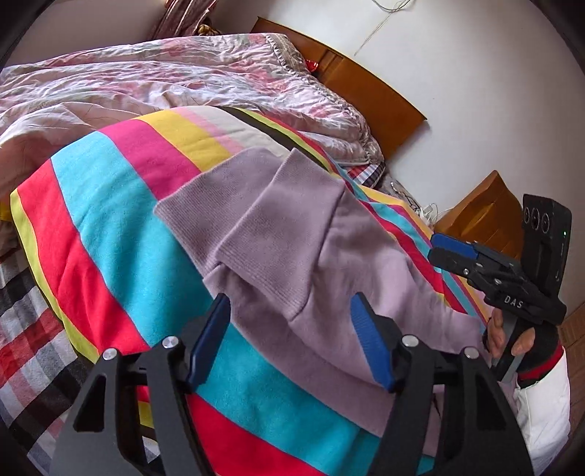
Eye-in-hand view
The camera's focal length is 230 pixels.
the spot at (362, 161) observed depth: 1.16 m.
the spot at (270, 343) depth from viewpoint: 0.13 m.
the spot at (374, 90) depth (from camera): 1.20 m.
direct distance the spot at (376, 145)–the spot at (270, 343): 1.47 m.
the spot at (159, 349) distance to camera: 0.07 m.
